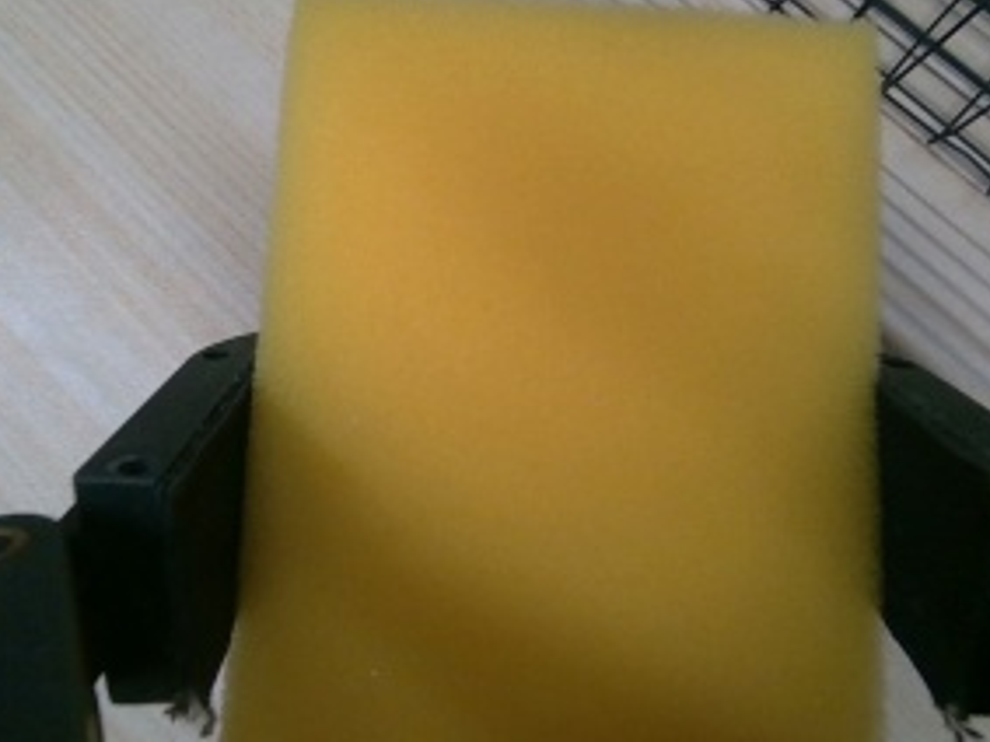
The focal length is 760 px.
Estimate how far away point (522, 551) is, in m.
0.079
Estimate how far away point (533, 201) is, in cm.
8.2
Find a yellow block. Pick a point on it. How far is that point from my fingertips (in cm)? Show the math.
Where the fingertips would meet: pixel (527, 366), depth ≈ 11.2 cm
Yellow block: pixel (557, 558), depth ≈ 7.9 cm
Forward = object depth − fingertip depth = 7.9 − 11.2 = -3.3 cm
Right of the fingertips ≈ 0.1 cm
Down from the fingertips ≈ 1.8 cm
Straight-line distance = √(forward² + right² + down²) = √((-3.3)² + 0.1² + 1.8²) = 3.8 cm
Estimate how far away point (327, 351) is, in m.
0.081
